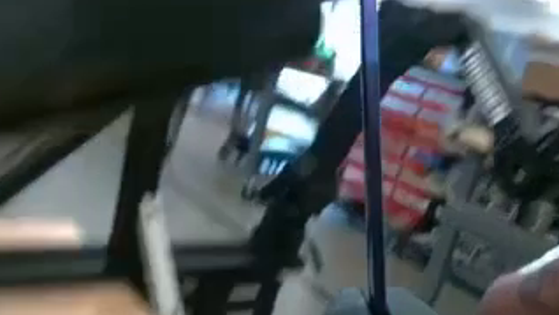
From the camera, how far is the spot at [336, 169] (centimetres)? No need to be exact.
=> Roughly 80 centimetres from the viewpoint.
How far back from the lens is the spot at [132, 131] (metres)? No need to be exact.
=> 0.63 metres or so.
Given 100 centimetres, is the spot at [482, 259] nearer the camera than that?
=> No
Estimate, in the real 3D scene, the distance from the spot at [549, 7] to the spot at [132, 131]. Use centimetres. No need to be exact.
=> Around 399 centimetres, point to point.
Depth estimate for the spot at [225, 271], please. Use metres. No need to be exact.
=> The spot at [225, 271] sits about 0.74 metres away.
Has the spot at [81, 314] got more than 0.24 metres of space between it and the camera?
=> Yes
